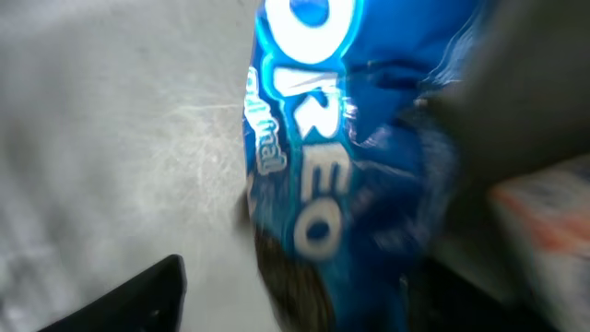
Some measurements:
Q: Before grasping the blue Oreo pack, what lateral and vertical alignment move is needed? Roughly is fine. Reply in plain English.
A: For the TCP to aim directly at the blue Oreo pack, the required in-plane correction is 1 cm right and 4 cm up.
Q: distance from camera to the blue Oreo pack? Roughly is fine. Reply in plain English.
A: The blue Oreo pack lies at roughly 7 cm from the camera.
